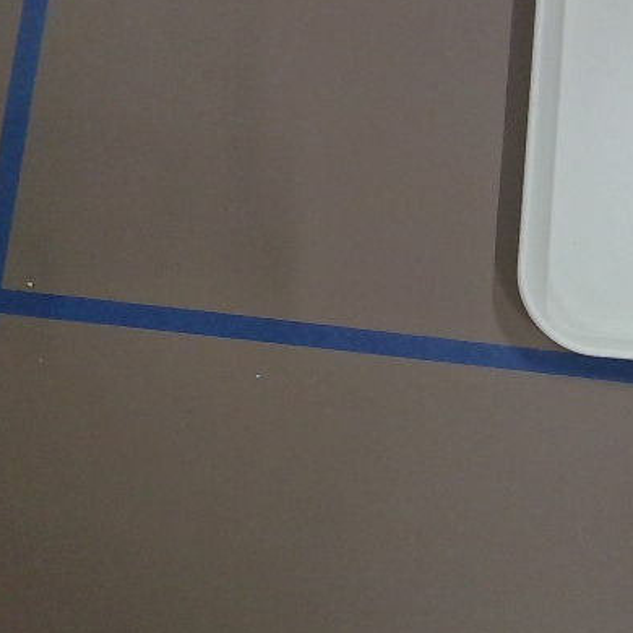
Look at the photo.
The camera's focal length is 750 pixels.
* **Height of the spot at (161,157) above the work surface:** 0.0 inches
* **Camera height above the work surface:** 12.5 inches
